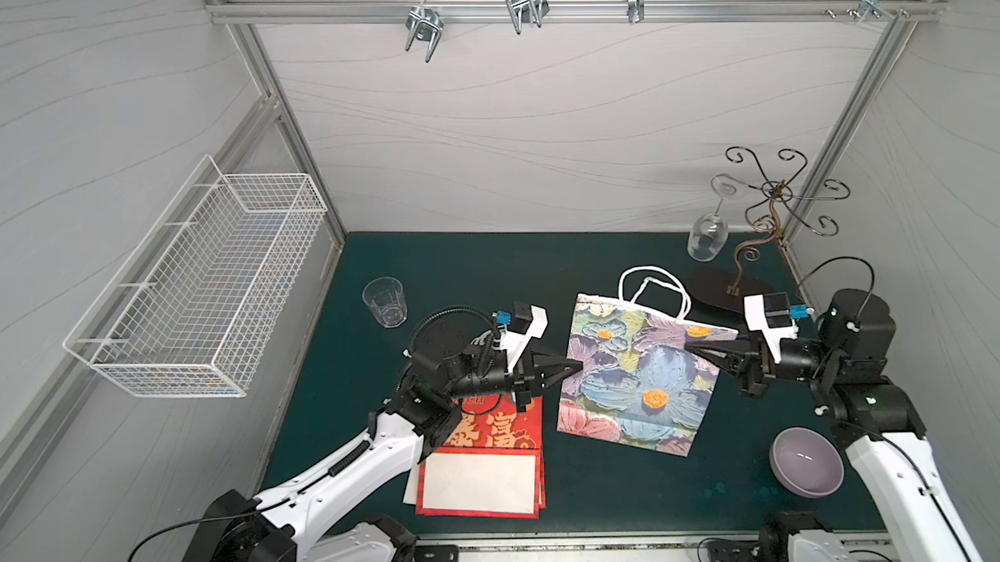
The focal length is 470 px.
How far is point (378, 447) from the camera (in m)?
0.531
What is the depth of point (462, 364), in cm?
59.8
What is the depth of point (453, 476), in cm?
80.8
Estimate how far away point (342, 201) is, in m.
1.183
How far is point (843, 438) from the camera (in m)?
0.520
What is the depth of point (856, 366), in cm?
53.7
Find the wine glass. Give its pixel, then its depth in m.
(707, 235), 0.948 m
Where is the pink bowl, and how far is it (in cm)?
(804, 462), 84.6 cm
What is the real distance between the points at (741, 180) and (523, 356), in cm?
55.8
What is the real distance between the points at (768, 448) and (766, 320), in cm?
43.7
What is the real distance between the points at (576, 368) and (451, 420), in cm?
18.8
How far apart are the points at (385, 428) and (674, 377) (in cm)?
38.6
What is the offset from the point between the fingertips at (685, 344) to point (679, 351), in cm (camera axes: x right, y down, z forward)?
-0.3, 1.2, 1.7
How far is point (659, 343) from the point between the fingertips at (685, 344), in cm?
3.4
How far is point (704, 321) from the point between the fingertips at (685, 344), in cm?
4.9
